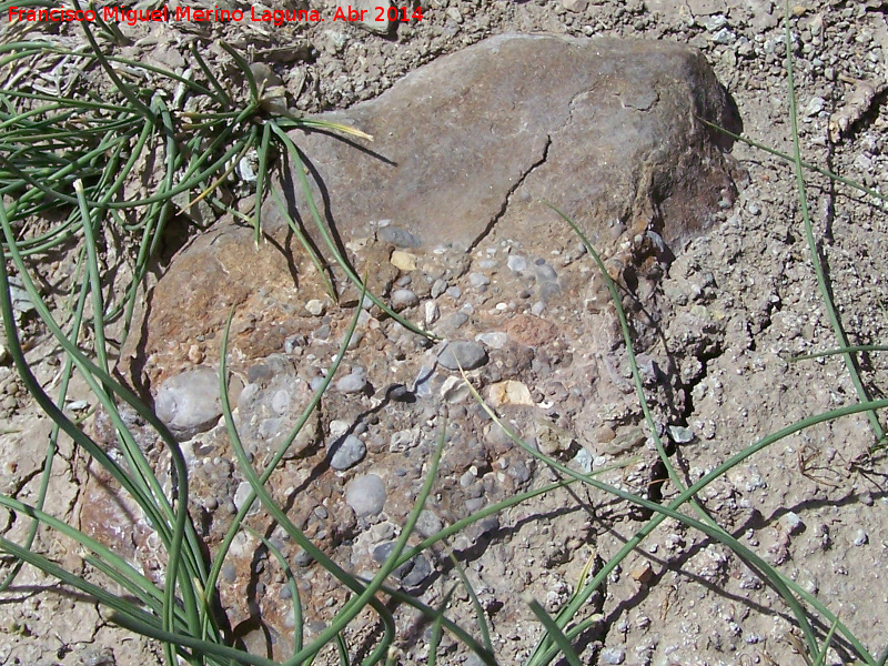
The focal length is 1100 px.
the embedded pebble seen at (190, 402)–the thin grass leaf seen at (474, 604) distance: 15 centimeters
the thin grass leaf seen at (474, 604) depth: 41 centimeters
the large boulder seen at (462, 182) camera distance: 49 centimeters
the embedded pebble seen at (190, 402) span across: 3 centimeters
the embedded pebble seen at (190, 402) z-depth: 45 centimeters
